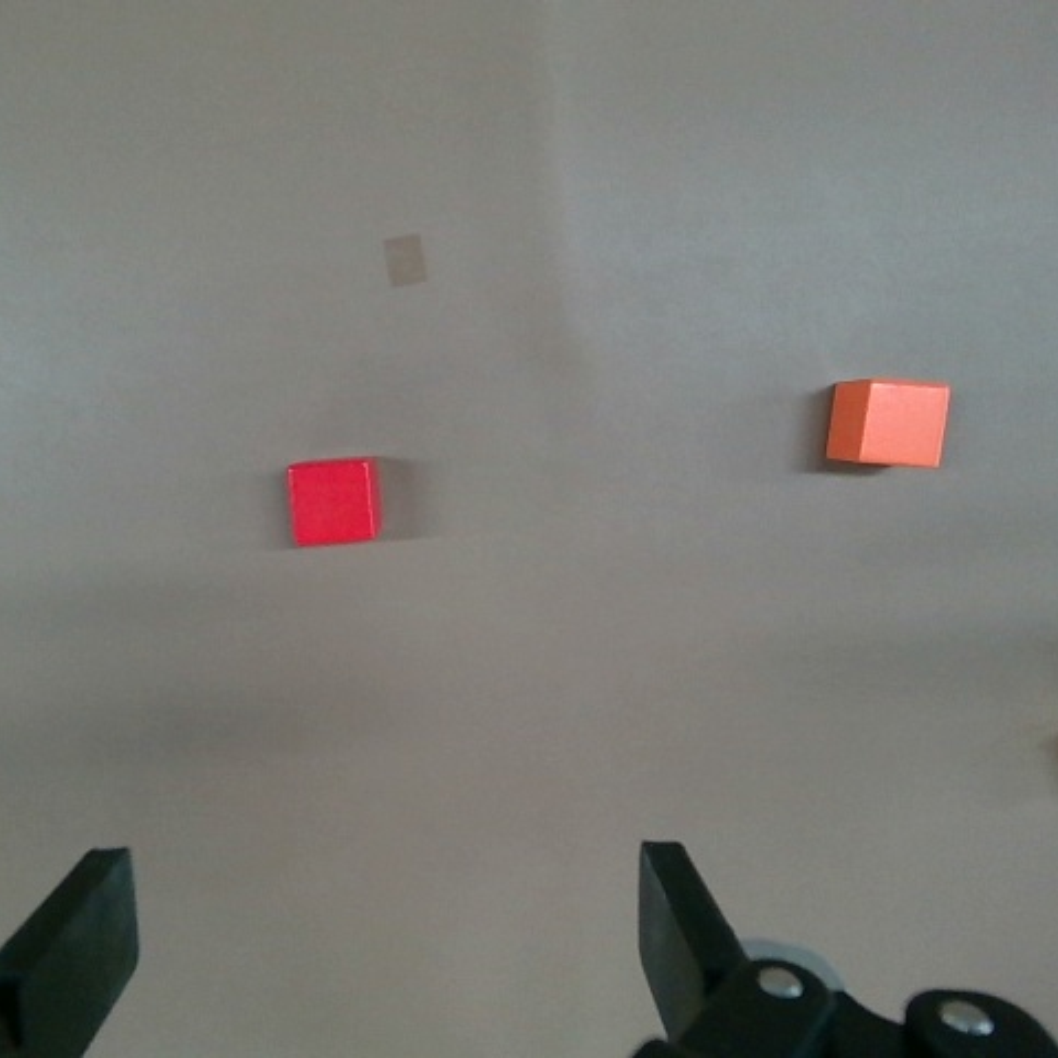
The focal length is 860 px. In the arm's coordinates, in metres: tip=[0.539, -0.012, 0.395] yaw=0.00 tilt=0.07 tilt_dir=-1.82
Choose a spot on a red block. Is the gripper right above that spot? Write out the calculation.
Red block: pixel (333, 490)
Where the gripper would land: (440, 538)
Offset right in the image ≈ -0.062 m
Offset up in the image ≈ 0.037 m
Image right, in the arm's axes = (cos(yaw), sin(yaw)) = (cos(0.00), sin(0.00)) = (1.000, 0.000)
Image up, in the arm's axes = (-sin(yaw), cos(yaw)) = (0.000, 1.000)
Move = offset right × image right + offset up × image up = -0.062 × (1.000, 0.000) + 0.037 × (0.000, 1.000) = (-0.062, 0.037) m
Target = tip + move = (0.539, -0.012) + (-0.062, 0.037) = (0.477, 0.025) m
Distance to move = √((-0.062)² + 0.037²) = 0.072 m
Lined up (within 0.02 m)? 0.072 ≥ 0.02, so no
